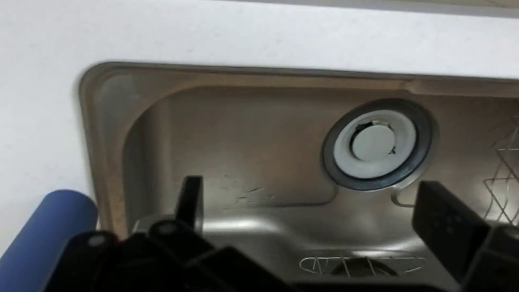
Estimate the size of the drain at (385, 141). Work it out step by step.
Physical size ≈ 19.5 cm
Opposite edges: (324, 167), (433, 122)
Apparent size = √((433 - 324)² + (167 - 122)²) = 118 px
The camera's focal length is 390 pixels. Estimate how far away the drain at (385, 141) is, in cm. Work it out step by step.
Distance from the camera = focal length × physical size / apparent size = 390 × 19.5 / 118 = 64.4 cm
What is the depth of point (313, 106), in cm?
61.3
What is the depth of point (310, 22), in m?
0.333
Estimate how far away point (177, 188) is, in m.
0.664
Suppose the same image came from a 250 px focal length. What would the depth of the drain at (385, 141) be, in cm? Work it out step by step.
Distance from the camera = focal length × physical size / apparent size = 250 × 19.5 / 118 = 41.3 cm
